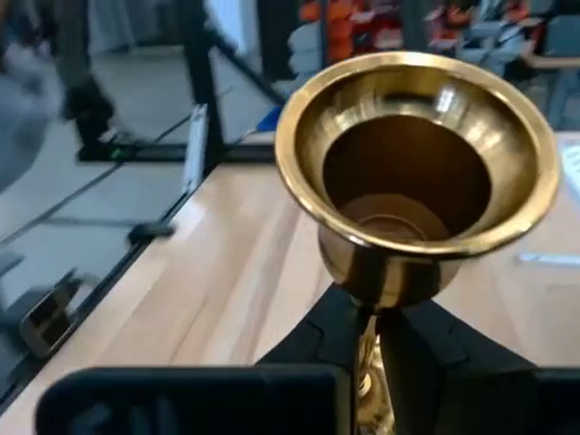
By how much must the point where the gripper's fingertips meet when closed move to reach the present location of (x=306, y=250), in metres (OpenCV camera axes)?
(0.000, 0.021, 0.368)

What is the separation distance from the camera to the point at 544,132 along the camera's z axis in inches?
2.64

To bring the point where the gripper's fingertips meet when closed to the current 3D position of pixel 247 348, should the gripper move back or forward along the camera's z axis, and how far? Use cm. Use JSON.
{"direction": "forward", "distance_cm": 24.8}

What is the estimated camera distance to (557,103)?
7.129 ft

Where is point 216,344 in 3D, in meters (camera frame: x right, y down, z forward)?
(-0.066, 0.117, 0.363)

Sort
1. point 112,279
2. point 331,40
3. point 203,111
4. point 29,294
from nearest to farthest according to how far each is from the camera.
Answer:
point 29,294, point 112,279, point 203,111, point 331,40

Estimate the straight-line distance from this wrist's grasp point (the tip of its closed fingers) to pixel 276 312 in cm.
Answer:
29.6

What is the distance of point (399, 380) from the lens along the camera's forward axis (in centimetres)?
7.6

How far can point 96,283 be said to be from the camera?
1.498 ft

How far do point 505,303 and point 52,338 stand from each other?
1.397 feet

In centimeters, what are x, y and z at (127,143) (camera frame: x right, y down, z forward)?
(-31.8, -14.7, 80.3)

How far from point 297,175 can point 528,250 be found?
0.466 metres

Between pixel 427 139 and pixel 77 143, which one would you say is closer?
pixel 427 139

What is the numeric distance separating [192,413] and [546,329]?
0.395 metres

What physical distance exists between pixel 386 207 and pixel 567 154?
341 mm

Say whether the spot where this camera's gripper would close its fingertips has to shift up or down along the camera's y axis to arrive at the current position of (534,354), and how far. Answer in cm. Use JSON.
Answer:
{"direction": "down", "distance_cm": 9.9}

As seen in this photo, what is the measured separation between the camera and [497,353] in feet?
0.192

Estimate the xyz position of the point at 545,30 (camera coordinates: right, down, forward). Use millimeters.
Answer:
(1249, -915, 1786)

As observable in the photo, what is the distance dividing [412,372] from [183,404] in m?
0.046

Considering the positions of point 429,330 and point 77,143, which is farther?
point 77,143

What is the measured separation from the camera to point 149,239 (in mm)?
532

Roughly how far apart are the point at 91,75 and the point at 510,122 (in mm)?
780

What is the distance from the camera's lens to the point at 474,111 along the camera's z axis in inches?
3.05

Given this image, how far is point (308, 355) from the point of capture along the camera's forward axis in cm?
6.1

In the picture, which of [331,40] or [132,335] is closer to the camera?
[132,335]

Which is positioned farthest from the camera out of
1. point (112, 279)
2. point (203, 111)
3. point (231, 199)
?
point (203, 111)

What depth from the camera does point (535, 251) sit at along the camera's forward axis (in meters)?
0.430
